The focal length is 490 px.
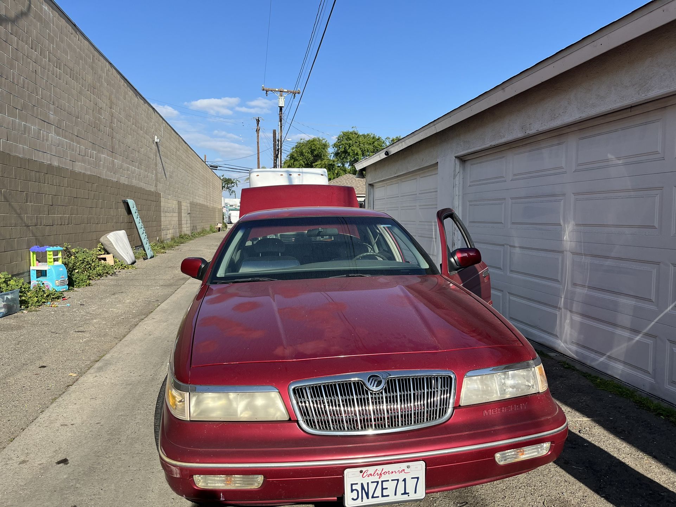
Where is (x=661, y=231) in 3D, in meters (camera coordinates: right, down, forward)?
(2.55, -0.17, 3.89)

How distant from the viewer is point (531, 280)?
5633mm

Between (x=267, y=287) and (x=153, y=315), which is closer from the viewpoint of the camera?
(x=267, y=287)

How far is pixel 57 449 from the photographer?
3.19 metres

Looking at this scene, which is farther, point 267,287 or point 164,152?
point 164,152

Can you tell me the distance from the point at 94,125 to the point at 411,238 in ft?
35.1

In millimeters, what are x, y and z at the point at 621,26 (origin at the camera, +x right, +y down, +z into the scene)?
(2260, -1806, 3934)

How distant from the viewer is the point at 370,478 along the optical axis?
6.42 feet

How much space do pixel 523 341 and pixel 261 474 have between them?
137 centimetres

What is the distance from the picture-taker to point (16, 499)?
262 cm

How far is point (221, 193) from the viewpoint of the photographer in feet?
165

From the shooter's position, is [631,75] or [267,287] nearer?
[267,287]

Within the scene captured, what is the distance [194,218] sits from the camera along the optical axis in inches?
1187

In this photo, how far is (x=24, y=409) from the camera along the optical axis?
150 inches

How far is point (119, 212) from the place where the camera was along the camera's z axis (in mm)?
13797

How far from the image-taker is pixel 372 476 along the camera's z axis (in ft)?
6.42

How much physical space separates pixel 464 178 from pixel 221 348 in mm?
5899

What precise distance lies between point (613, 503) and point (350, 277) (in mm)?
1891

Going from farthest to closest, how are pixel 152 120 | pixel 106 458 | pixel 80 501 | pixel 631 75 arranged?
pixel 152 120
pixel 631 75
pixel 106 458
pixel 80 501

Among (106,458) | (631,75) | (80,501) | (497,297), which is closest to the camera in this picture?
(80,501)

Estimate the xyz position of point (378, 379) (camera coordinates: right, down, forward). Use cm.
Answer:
(17, 53, 207)

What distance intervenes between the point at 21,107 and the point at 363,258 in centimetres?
754

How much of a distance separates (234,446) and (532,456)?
1273 mm
